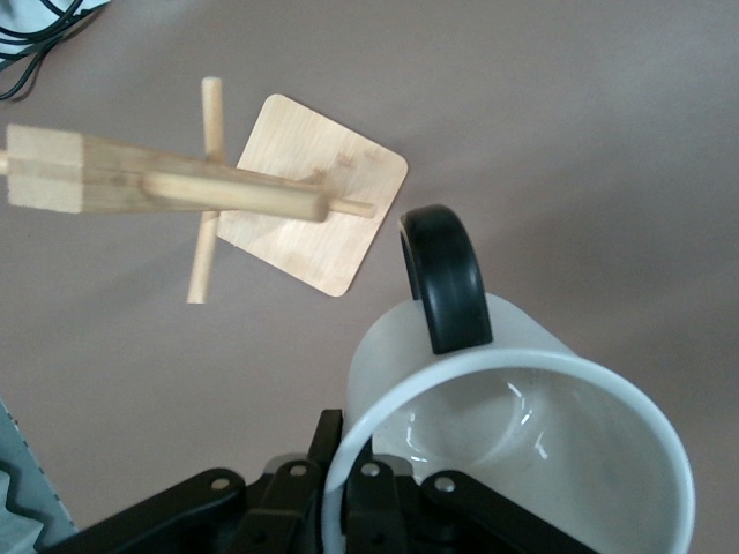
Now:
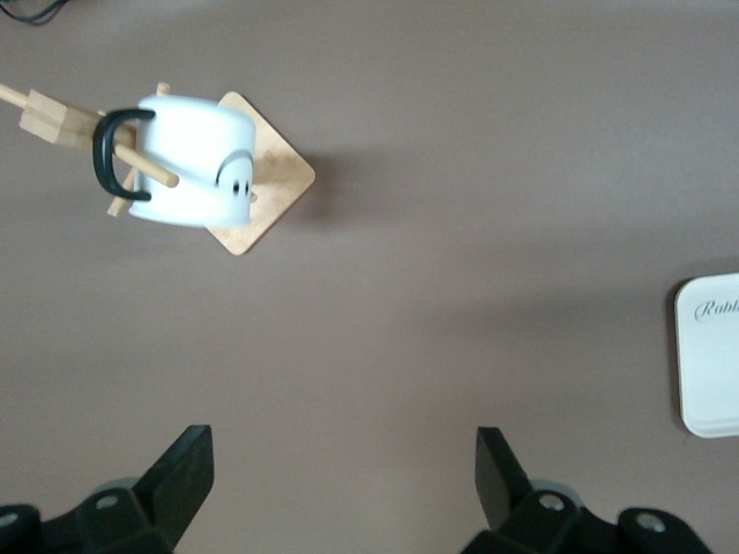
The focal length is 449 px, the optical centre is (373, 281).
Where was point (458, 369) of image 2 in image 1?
[669, 355]
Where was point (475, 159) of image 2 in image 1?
[615, 72]
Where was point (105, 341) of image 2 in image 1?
[212, 446]
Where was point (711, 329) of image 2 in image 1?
out of view
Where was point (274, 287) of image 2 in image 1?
hidden
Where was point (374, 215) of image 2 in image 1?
[499, 190]
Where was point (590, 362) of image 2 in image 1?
out of view
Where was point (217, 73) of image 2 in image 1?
[245, 78]
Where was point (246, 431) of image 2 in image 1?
hidden
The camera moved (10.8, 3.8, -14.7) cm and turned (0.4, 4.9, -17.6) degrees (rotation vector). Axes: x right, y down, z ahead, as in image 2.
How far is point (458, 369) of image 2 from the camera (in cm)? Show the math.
Same point in image 1: (669, 355)
Lens distortion: small
Corrected for the turn = (669, 355) rotated by (-0.4, -4.9, 17.6) degrees = (583, 431)
Parallax in x = 583 - 458 = 125 px
Pixels from centre = 583 - 373 = 210 px
Depth = (focal length * move right - pixels from centre * move ahead) / parallax = (449 * 10.8 - 210 * (-14.7)) / 125 = (4849.2 - (-3087)) / 125 = 7936.2 / 125 = 63.5 cm
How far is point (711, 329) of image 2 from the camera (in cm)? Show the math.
Same point in image 1: out of view, so can't triangulate
Depth by eye: about 59.3 cm
